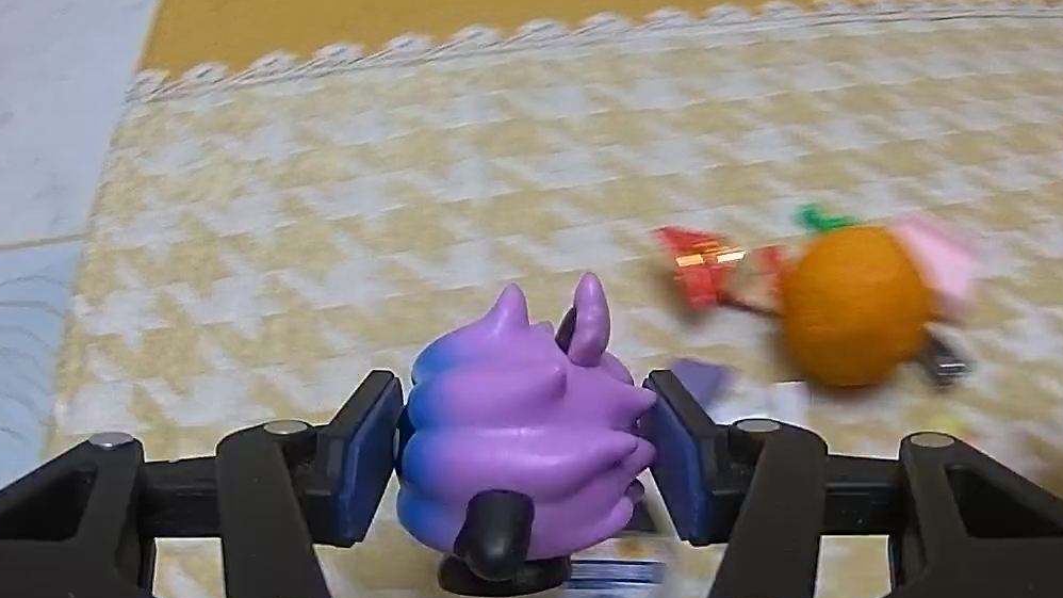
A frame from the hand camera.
Question: Does moving the purple toy to where the yellow-and-white houndstooth cloth @ 324,192 is mean moving it farther from the camera or closer to the camera?
A. closer
B. farther
Answer: B. farther

Question: To put the yellow-and-white houndstooth cloth @ 324,192 where the purple toy is, should it go right or left in the photo?
A. left
B. right
Answer: B. right

Question: Which direction on screen, down or up, brings the yellow-and-white houndstooth cloth @ 324,192 to the purple toy?
A. down
B. up
Answer: A. down

Question: With the gripper fingers opening to 0.06 meters, is the purple toy too wide to fit between them?
A. No
B. Yes
Answer: A. No

